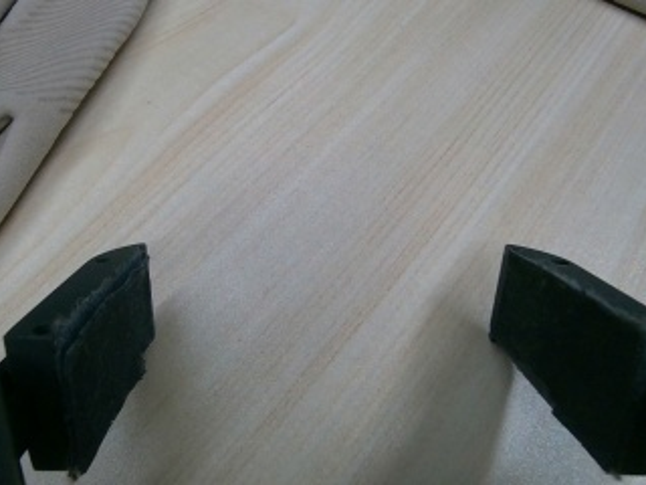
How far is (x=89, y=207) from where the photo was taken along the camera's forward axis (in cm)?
11.8

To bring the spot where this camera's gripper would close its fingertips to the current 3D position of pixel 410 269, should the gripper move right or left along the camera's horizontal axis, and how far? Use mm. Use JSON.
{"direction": "right", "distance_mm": 23}

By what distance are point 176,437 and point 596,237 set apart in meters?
0.120

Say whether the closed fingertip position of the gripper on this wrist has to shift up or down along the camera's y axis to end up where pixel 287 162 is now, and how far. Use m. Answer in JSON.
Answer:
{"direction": "up", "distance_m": 0.031}

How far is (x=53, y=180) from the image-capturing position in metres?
0.121

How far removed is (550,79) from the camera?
0.503 ft

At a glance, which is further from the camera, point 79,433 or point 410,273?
point 410,273

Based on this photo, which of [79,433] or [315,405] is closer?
[79,433]

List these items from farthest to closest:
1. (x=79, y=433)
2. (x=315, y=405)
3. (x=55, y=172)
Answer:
(x=55, y=172), (x=315, y=405), (x=79, y=433)

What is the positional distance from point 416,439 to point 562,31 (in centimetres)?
15.2

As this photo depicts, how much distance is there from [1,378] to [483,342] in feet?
0.324

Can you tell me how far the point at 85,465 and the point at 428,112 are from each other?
130 mm

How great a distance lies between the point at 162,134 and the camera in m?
0.131

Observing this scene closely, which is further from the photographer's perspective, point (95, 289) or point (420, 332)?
point (420, 332)

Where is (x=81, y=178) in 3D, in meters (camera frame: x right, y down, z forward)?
(-0.070, -0.019, 0.122)

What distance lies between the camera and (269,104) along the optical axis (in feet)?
0.460

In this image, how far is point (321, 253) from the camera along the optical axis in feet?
0.385

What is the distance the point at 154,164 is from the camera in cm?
12.6

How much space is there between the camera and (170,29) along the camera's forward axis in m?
0.153

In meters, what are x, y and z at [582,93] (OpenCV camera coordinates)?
(0.085, -0.049, 0.151)

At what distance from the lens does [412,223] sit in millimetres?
124

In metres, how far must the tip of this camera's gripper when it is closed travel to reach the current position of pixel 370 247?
0.015

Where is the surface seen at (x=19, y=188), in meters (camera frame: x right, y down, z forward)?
(-0.085, -0.015, 0.115)

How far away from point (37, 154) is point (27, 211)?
1.7 centimetres

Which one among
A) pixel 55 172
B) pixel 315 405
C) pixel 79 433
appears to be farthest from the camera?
pixel 55 172

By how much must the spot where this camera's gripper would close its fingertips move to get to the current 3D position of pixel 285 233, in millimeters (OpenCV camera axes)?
(-10, -10, 5)
